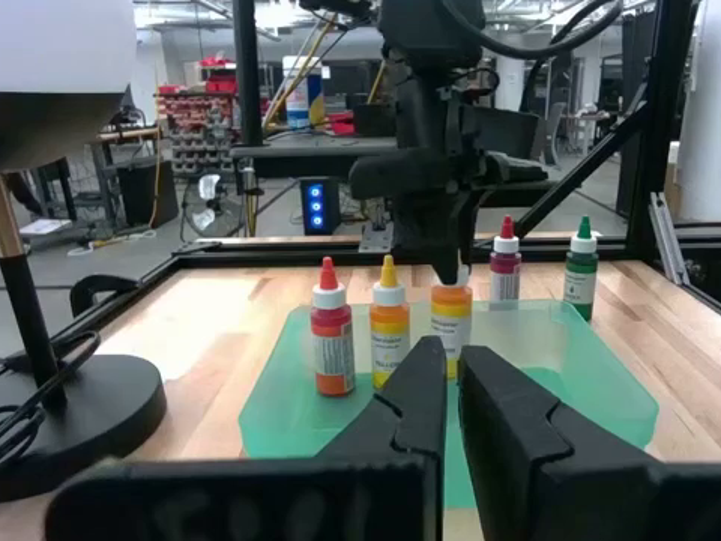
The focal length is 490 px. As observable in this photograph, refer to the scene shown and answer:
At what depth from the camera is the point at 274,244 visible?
34.86 inches

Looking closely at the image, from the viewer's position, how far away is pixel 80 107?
0.347 meters

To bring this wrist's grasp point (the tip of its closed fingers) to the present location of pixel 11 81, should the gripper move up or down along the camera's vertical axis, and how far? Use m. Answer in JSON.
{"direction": "up", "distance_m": 0.135}

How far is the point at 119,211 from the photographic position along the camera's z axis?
4336 mm

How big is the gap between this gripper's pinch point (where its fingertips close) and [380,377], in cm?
35.7

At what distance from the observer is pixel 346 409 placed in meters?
0.431

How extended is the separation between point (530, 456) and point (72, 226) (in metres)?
4.850

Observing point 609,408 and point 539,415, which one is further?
point 609,408

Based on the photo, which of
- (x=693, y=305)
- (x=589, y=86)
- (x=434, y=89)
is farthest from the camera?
(x=589, y=86)

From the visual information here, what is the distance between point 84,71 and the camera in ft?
1.148

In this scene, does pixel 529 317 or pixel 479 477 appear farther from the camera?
pixel 529 317

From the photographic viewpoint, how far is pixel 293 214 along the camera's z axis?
12.587 feet

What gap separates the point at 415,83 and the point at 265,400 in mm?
254

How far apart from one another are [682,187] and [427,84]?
407.4cm

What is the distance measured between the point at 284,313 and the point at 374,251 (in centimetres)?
24.3

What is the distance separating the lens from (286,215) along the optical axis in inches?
149.42

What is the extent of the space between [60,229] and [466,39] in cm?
466.8

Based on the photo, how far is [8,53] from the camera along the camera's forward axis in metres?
0.318

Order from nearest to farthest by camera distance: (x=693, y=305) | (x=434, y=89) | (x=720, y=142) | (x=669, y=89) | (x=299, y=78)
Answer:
1. (x=434, y=89)
2. (x=693, y=305)
3. (x=669, y=89)
4. (x=299, y=78)
5. (x=720, y=142)

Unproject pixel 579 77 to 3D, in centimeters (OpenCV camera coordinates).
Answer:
(188.3, -166.6, 401.6)

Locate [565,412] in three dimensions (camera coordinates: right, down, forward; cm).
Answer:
(3.0, 2.1, 6.8)

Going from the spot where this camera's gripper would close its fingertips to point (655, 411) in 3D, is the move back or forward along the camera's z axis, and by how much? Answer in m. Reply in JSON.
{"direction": "forward", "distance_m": 0.194}

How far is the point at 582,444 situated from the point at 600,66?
4707 mm

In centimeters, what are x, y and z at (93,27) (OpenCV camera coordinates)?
(-18.5, -17.0, 36.0)

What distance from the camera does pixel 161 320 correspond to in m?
0.638

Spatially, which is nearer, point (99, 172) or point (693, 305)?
point (693, 305)

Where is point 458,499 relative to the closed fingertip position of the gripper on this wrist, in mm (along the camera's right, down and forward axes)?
(43, 131, 205)
